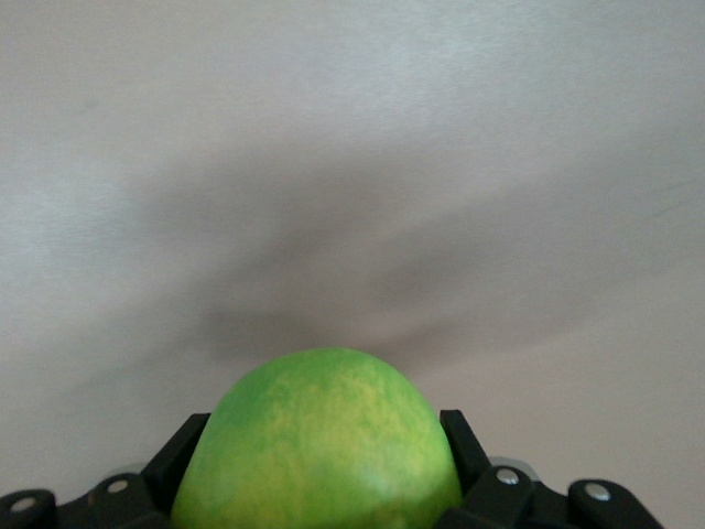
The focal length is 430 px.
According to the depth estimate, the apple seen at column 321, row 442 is ten centimetres from the camera.
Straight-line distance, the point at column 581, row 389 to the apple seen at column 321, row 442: twenty centimetres.
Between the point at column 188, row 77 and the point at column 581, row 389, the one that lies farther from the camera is the point at column 581, row 389.
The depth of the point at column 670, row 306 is twenty-three centimetres.
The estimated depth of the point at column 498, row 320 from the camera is twenty-three centimetres.
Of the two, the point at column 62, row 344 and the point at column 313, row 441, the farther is the point at column 62, row 344.
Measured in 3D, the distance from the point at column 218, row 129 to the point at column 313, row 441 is fifteen centimetres.
